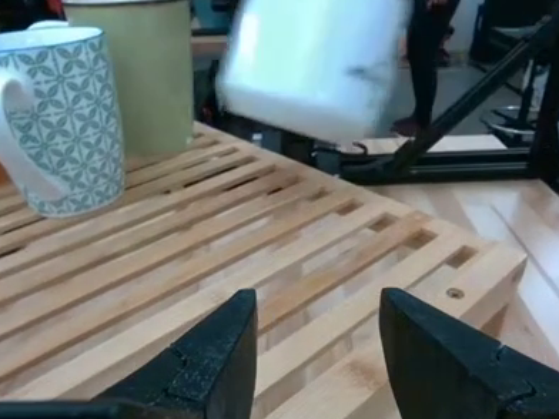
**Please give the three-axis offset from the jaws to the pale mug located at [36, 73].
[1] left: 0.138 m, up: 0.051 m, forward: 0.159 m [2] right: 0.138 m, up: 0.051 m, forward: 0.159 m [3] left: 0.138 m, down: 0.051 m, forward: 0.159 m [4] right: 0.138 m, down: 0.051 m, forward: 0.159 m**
1

